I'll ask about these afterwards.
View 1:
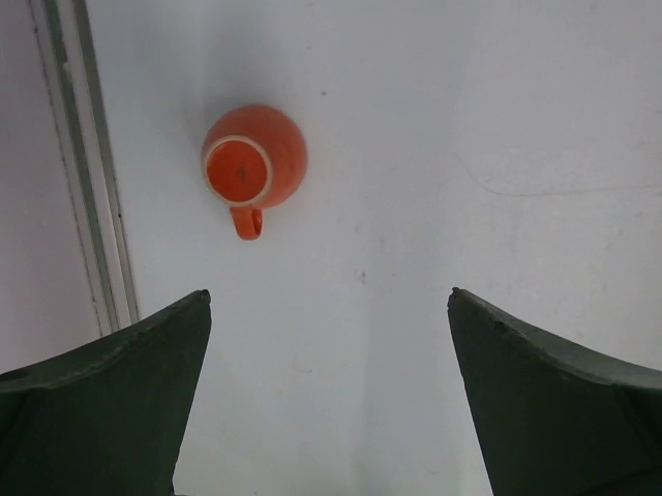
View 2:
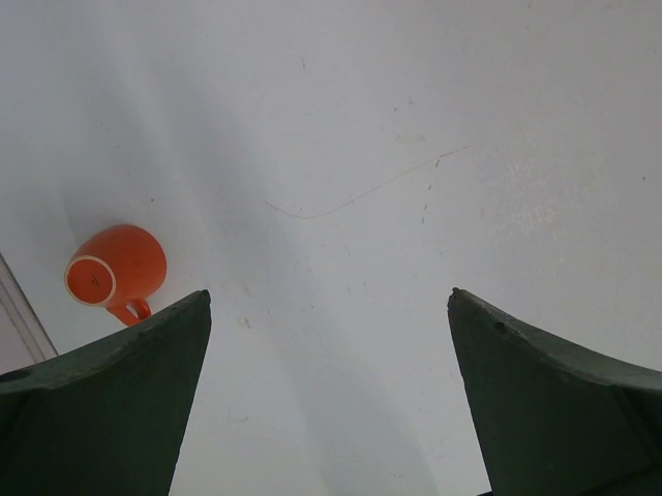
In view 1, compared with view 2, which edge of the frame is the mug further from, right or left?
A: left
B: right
A
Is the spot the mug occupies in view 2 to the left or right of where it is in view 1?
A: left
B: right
A
